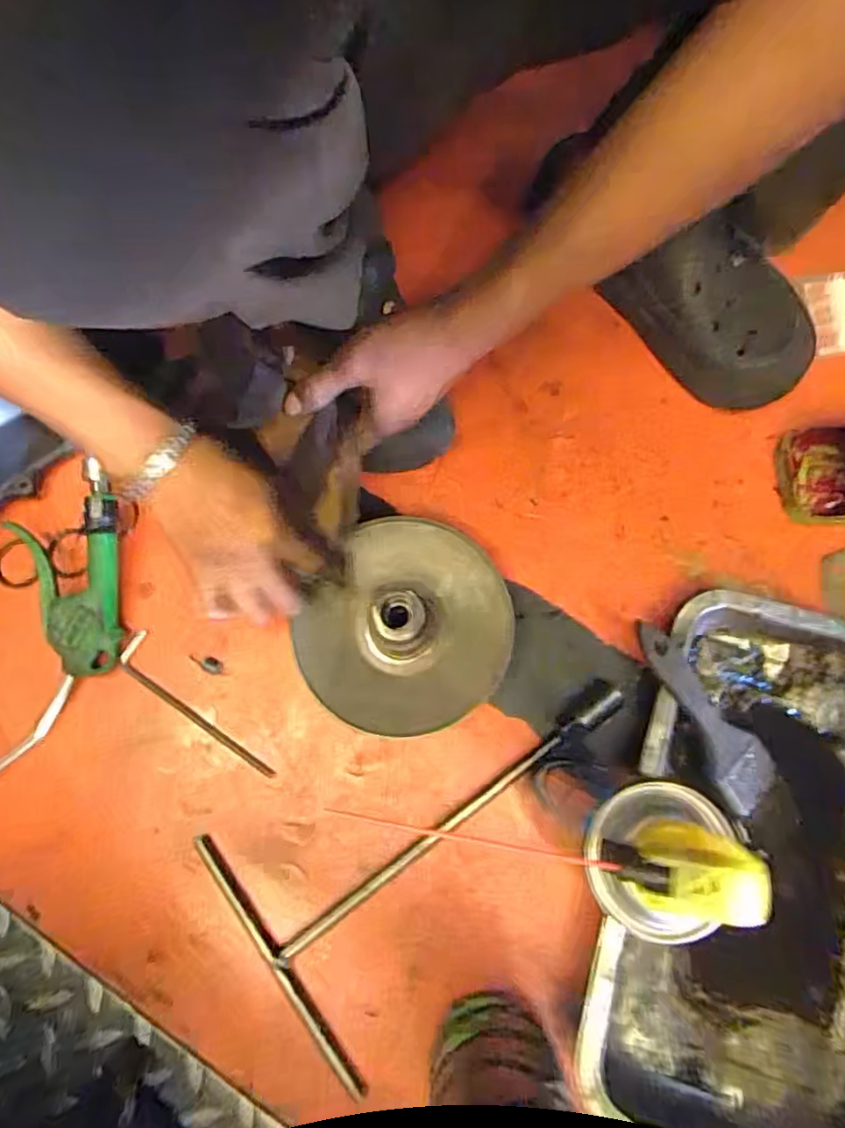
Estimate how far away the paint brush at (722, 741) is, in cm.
42.2
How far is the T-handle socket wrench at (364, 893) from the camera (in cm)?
43.4
